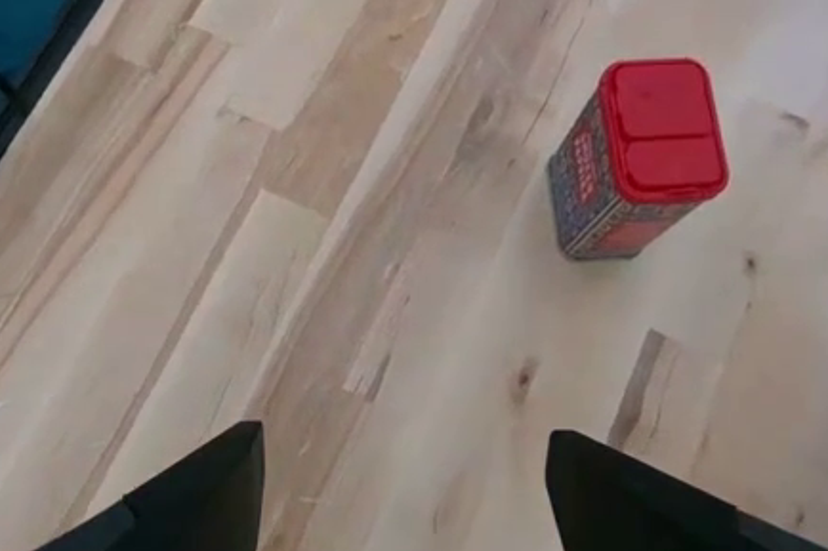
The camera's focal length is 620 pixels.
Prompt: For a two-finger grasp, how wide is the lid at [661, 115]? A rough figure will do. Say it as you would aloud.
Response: Five centimetres

